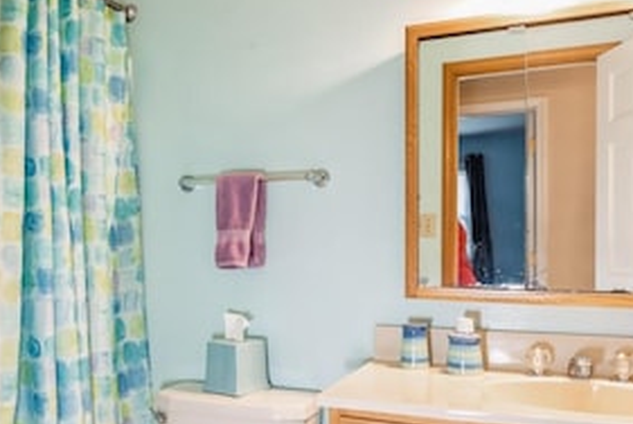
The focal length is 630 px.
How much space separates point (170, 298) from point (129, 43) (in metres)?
0.95

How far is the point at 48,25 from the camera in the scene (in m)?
1.86

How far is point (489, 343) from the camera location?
6.12 feet

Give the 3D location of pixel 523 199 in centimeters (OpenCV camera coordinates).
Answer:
(59, -3, 189)

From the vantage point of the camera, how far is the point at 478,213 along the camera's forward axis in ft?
6.30

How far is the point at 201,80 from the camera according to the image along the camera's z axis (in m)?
2.25

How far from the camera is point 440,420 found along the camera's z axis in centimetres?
142

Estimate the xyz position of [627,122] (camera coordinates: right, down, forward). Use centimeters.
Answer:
(84, -24, 184)

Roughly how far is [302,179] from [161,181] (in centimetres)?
56

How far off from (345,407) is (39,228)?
97cm

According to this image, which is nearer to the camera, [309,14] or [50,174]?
[50,174]

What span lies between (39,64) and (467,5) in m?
1.26

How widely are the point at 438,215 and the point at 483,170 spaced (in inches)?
7.2

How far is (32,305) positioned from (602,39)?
5.73 feet

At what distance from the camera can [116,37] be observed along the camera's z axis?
221 centimetres

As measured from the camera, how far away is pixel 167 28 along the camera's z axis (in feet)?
7.55

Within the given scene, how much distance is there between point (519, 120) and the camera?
1.91m

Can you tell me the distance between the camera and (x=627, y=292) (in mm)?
1784

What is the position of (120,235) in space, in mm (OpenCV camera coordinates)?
(-690, 87, 2167)
